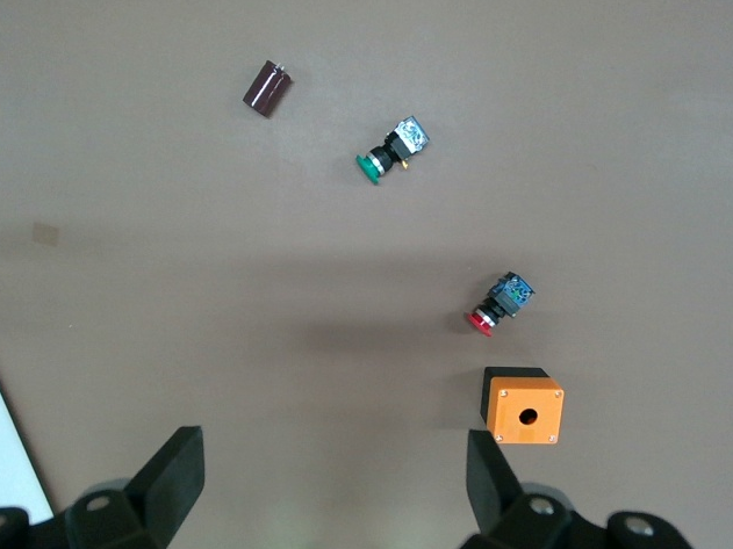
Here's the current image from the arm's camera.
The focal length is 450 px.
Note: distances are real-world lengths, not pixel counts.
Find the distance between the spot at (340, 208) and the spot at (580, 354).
Approx. 14.0 inches.
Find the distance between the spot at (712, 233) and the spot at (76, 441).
Approx. 33.6 inches.
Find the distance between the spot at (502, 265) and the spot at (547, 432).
Approx. 8.1 inches.
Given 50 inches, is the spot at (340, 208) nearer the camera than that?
Yes.
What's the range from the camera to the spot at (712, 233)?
Approx. 21.2 inches.
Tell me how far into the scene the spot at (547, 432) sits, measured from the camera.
Approx. 20.9 inches.
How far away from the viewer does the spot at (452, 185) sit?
Approx. 20.7 inches.
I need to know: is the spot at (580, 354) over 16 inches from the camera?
Yes.
